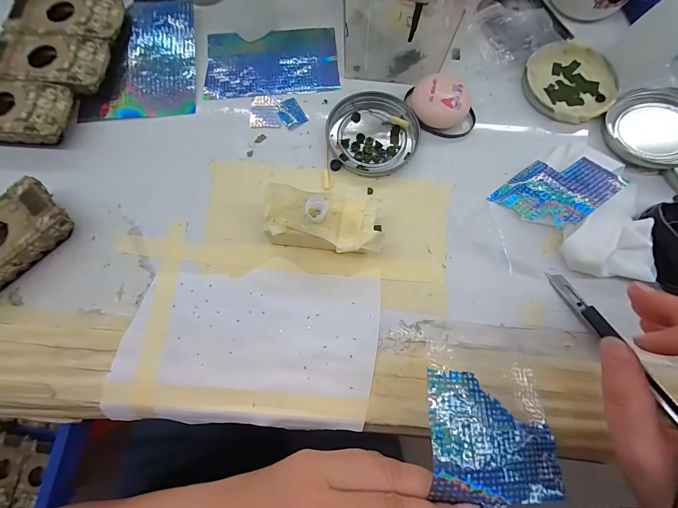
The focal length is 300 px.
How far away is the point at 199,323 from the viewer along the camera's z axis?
0.226 meters

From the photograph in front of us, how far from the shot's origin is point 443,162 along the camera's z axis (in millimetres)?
259

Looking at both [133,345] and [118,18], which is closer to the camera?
[133,345]

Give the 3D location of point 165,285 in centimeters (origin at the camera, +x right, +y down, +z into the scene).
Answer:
(-13.5, 2.4, 23.4)

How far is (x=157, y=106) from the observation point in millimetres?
272

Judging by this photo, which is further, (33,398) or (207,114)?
(207,114)

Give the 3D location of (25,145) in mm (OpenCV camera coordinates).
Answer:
(-273, -95, 262)

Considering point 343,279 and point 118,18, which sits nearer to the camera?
point 343,279

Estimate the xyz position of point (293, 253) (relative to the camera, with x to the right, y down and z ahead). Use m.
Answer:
(-0.036, 0.000, 0.238)

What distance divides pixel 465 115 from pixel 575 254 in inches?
5.58

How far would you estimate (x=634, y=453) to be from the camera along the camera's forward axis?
0.495ft

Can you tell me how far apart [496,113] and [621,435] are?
25.1 cm

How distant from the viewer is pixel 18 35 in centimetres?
26.4

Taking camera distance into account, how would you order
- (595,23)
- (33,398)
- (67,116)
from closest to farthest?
(33,398), (67,116), (595,23)

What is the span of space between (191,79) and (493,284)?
320 mm

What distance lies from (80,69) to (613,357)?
0.439m

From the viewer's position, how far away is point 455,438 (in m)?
0.160

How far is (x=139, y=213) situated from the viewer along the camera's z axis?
25.2 centimetres

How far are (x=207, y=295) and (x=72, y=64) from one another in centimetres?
23.2

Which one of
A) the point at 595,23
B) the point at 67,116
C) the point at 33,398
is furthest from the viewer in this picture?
the point at 595,23

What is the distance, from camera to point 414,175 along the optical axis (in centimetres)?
25.7

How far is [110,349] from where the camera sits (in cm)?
21.7

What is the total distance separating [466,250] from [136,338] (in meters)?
0.260
